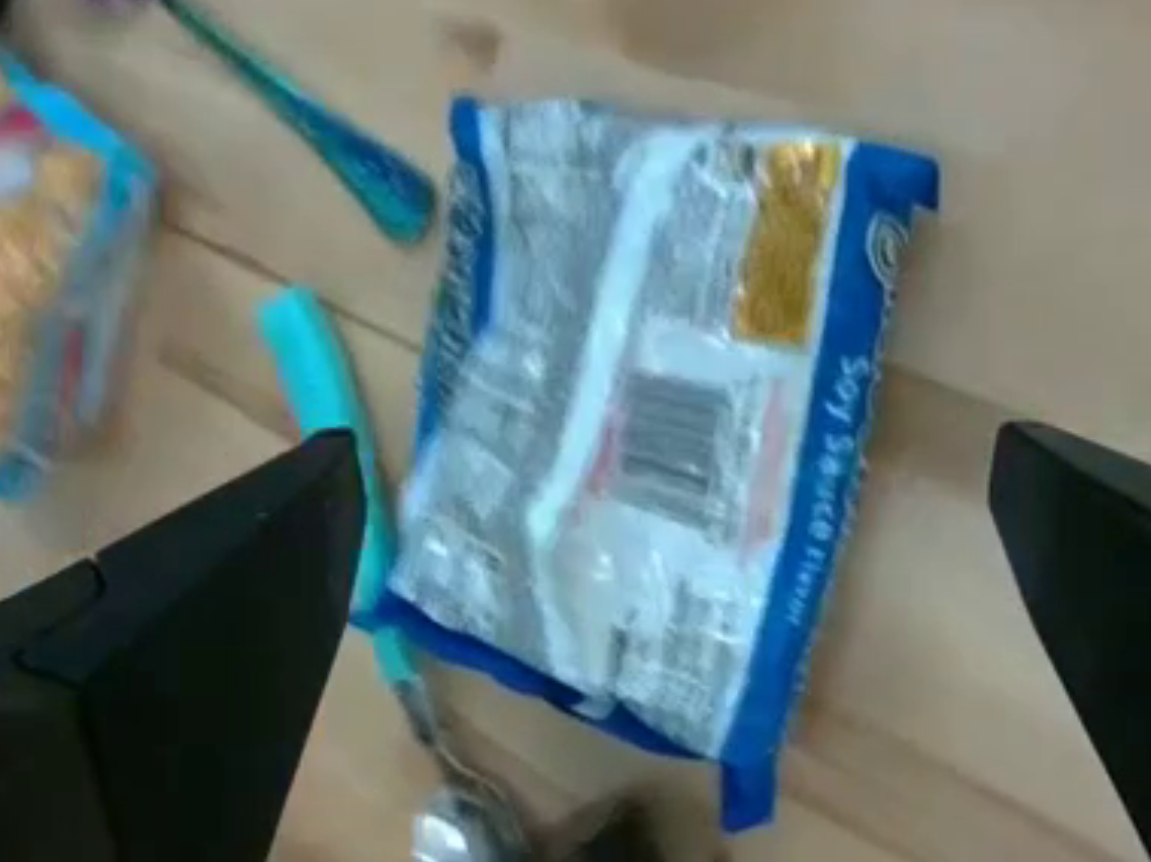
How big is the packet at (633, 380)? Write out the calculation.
True span: about 12.6 cm
Edges: (548, 698), (703, 124)
Apparent span = sqrt((703 - 548)^2 + (698 - 124)^2) = 595 px
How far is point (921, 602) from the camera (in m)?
0.20
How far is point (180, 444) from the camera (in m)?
0.32
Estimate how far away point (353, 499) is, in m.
0.10
